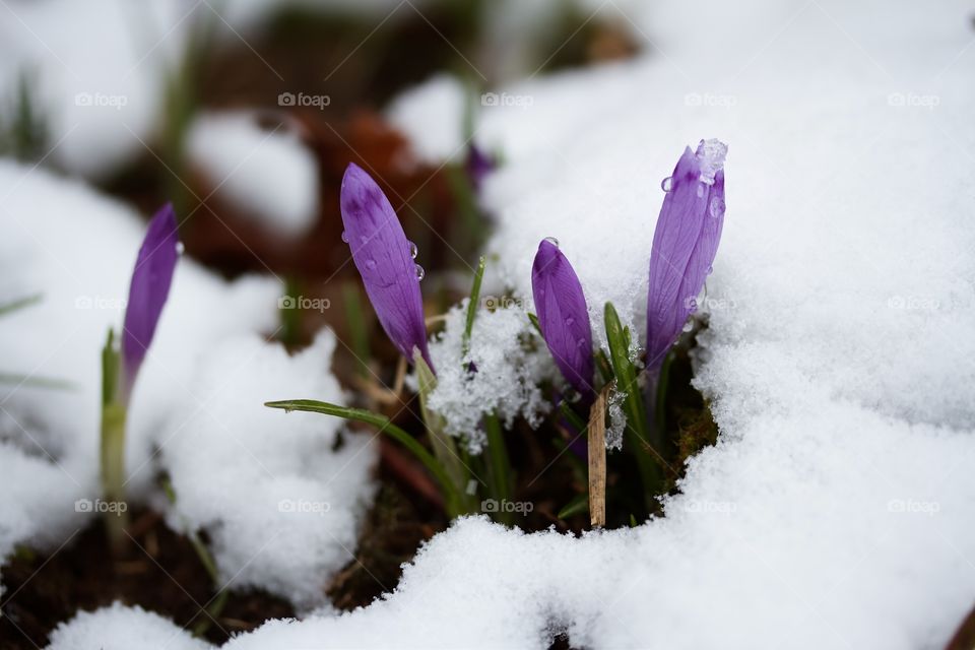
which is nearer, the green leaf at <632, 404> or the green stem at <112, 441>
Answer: the green leaf
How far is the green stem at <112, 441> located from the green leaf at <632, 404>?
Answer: 96 mm
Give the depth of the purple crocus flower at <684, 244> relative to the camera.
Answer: 142 mm
